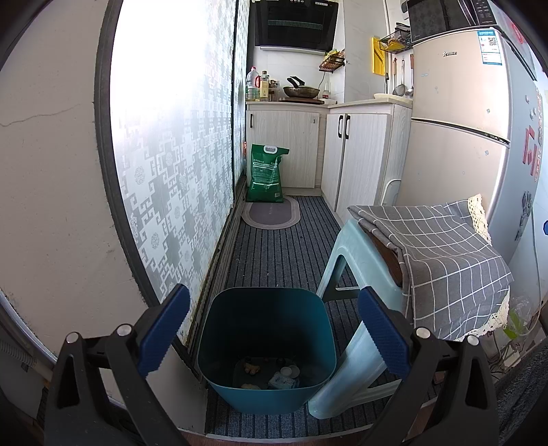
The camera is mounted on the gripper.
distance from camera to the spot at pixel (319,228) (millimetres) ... 1210
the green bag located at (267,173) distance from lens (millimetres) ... 1452
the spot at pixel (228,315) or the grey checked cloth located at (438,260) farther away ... spot at pixel (228,315)
